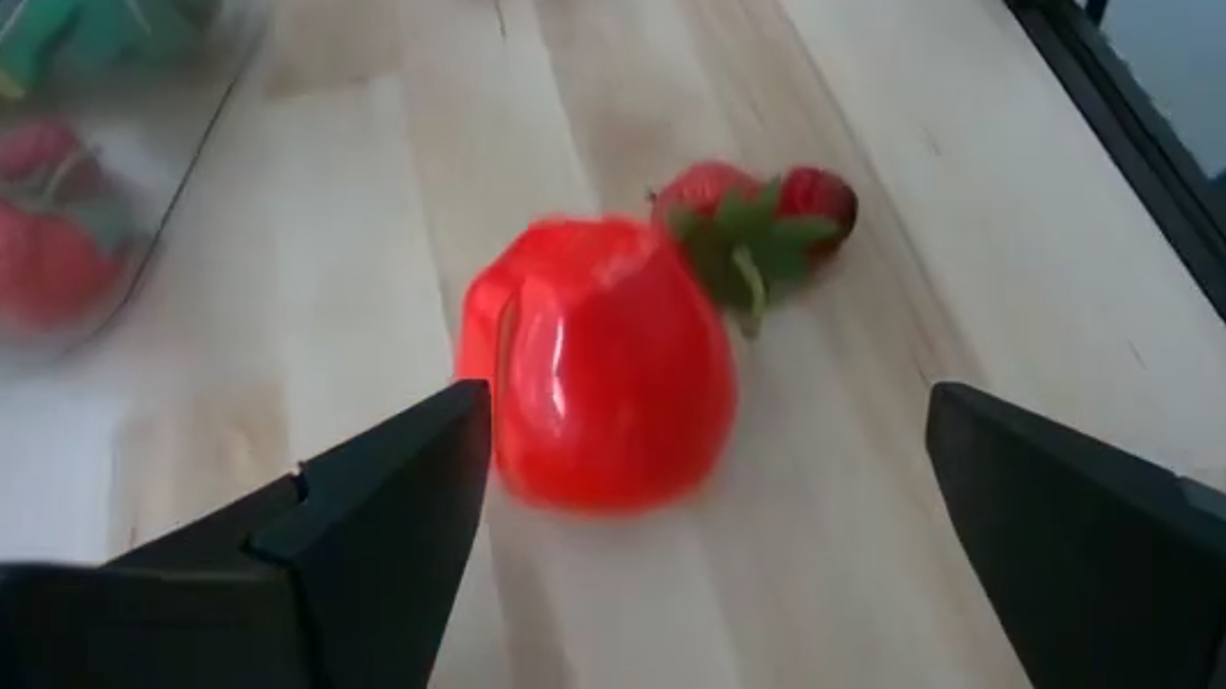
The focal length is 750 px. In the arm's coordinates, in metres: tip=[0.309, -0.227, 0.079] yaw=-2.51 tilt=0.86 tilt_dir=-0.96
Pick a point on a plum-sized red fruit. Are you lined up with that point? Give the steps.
Plum-sized red fruit: pixel (591, 359)
Going straight down, the gripper lands at: (692, 491)
Error right in the image ≈ -0.020 m
Error up in the image ≈ 0.018 m
Image right, in the arm's axes = (cos(yaw), sin(yaw)) = (cos(-2.51), sin(-2.51)) = (-0.807, -0.590)
Image up, in the arm's axes = (-sin(yaw), cos(yaw)) = (0.590, -0.807)
Move = error right × image right + error up × image up = -0.020 × (-0.807, -0.590) + 0.018 × (0.590, -0.807) = (0.027, -0.003) m
New position = tip + move = (0.309, -0.227) + (0.027, -0.003) = (0.336, -0.230) m
Distance to move = √(0.027² + (-0.003)²) = 0.027 m
Lined up (within 0.02 m)? 0.027 ≥ 0.02, so no
